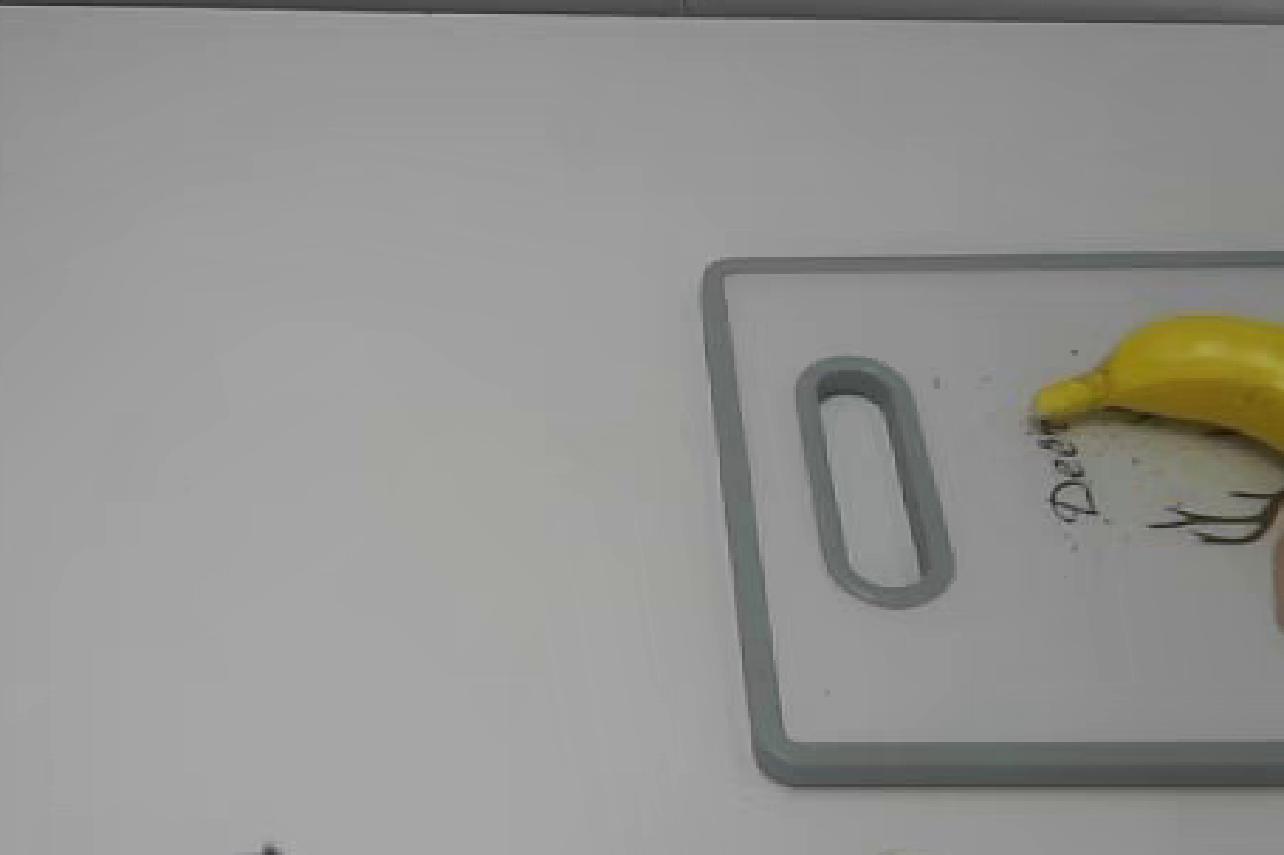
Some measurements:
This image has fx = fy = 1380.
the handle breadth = 3.9 cm
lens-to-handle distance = 48.0 cm
